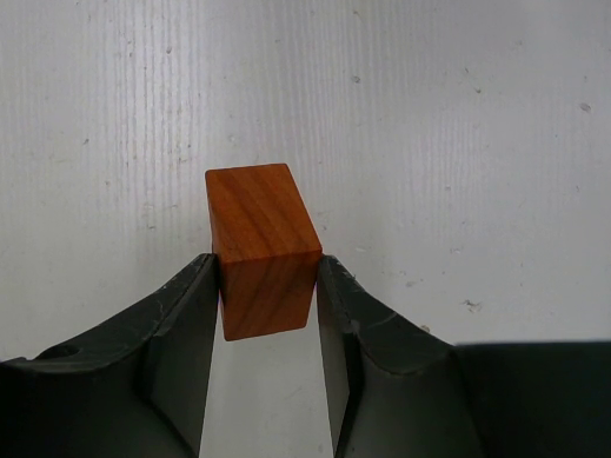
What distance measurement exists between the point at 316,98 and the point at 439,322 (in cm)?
12.7

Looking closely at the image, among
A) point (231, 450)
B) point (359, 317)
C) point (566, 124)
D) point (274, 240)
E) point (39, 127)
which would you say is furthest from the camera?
point (566, 124)

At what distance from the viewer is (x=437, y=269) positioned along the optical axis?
23.5cm

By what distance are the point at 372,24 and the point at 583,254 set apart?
0.532 ft

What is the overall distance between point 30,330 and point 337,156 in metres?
0.163

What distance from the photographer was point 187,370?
0.106 metres

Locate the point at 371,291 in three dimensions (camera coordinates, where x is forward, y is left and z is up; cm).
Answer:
(22.9, -3.2, -3.1)

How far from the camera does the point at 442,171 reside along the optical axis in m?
0.233

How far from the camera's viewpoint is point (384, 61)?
0.738 feet

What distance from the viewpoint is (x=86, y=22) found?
0.200 m

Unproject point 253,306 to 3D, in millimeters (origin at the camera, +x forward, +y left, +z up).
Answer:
(145, 16, -24)

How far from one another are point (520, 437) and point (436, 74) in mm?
224

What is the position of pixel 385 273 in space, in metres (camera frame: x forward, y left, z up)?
(0.230, -0.039, -0.022)

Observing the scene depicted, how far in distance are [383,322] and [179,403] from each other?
4.7cm

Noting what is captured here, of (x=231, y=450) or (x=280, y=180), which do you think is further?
(x=231, y=450)

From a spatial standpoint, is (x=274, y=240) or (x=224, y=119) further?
(x=224, y=119)

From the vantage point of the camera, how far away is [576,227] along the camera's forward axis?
9.70 inches

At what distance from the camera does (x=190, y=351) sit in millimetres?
109

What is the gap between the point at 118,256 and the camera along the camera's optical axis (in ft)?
0.682

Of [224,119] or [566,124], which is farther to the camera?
[566,124]

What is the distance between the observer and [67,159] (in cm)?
20.2

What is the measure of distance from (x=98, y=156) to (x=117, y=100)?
0.088 feet

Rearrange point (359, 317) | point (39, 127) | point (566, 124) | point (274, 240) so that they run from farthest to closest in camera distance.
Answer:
point (566, 124) > point (39, 127) > point (274, 240) > point (359, 317)
